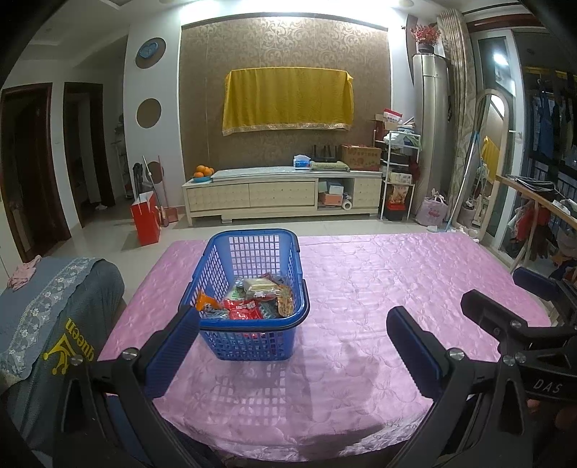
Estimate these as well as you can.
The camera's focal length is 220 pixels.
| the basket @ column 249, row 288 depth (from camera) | 0.37 metres |
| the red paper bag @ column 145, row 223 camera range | 1.47 metres |
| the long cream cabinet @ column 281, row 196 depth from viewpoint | 1.79 metres |
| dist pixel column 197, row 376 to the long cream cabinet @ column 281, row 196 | 1.61 metres |
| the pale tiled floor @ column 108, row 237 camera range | 1.69 metres |
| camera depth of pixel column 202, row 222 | 1.90 metres |
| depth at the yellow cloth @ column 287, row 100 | 1.65 metres |
